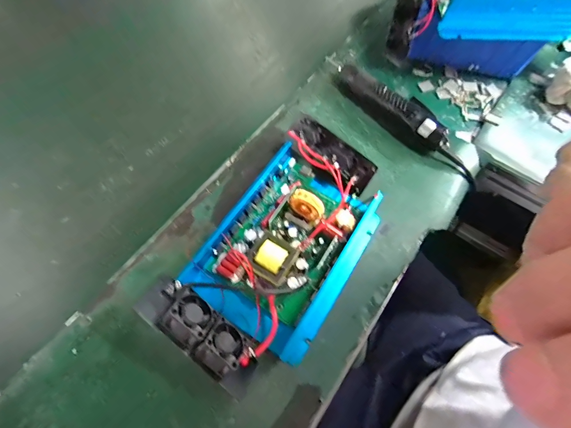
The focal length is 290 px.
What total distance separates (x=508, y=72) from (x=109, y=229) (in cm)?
134.8

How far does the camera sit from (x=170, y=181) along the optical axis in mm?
1361

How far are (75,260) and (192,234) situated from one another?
3.239 ft

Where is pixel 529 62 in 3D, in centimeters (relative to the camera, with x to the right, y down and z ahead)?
(40.0, -24.8, 47.9)

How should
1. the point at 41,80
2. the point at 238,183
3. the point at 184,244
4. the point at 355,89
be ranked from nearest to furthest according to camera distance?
1. the point at 184,244
2. the point at 238,183
3. the point at 355,89
4. the point at 41,80

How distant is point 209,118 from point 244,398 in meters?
1.267

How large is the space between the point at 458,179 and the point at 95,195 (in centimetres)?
129.6

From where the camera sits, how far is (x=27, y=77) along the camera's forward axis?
998 mm

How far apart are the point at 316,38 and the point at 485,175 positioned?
4.070 feet

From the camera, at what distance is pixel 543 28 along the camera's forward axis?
1.437 feet

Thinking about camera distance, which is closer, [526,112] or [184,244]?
[184,244]

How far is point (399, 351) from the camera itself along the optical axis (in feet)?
1.578

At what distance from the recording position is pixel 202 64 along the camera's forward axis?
122.9 centimetres

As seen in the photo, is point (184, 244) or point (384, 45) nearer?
point (184, 244)

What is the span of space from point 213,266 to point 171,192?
1.122 m

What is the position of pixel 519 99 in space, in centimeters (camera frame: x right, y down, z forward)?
(39.0, -19.0, 48.6)

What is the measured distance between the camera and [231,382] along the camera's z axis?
0.996 ft

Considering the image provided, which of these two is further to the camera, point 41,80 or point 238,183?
point 41,80

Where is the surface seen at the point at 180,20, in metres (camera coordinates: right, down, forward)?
(-0.397, -0.732, 1.101)

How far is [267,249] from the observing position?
0.328 metres

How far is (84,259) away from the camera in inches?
44.50

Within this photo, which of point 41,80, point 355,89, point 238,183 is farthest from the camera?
point 41,80

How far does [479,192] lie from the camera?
0.497m
